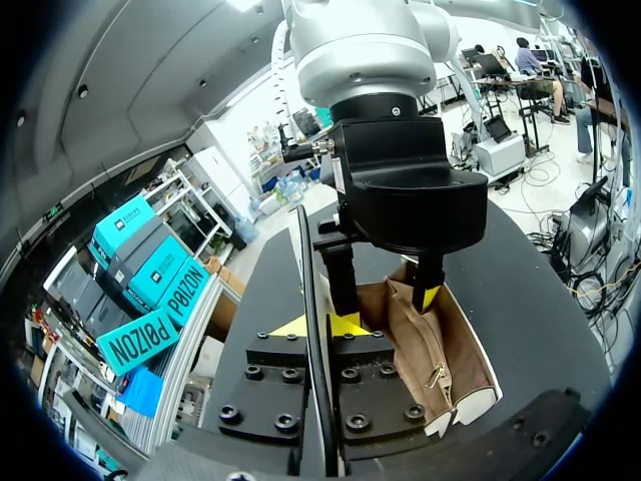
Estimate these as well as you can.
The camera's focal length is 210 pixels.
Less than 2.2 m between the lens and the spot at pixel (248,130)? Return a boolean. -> false
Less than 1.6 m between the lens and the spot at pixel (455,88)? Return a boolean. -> false
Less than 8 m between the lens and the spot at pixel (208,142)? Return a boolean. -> true
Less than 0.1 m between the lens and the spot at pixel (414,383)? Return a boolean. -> false
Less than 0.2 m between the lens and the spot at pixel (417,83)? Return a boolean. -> true
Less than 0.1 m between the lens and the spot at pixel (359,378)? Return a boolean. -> true
